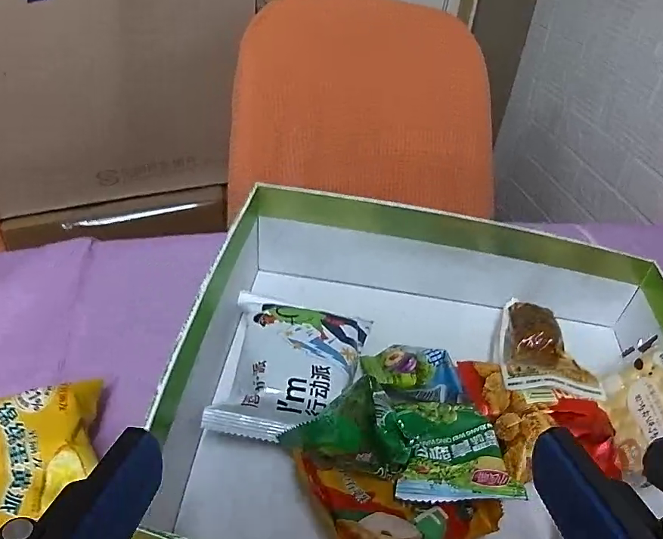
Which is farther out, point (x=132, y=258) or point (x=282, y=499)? Point (x=132, y=258).
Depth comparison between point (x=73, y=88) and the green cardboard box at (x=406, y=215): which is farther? Point (x=73, y=88).
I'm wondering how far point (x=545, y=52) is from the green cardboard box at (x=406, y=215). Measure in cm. 79.5 cm.
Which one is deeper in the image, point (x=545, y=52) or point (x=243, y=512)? Point (x=545, y=52).
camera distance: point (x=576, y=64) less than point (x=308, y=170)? No.
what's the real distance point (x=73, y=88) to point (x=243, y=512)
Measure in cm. 59.2 cm.
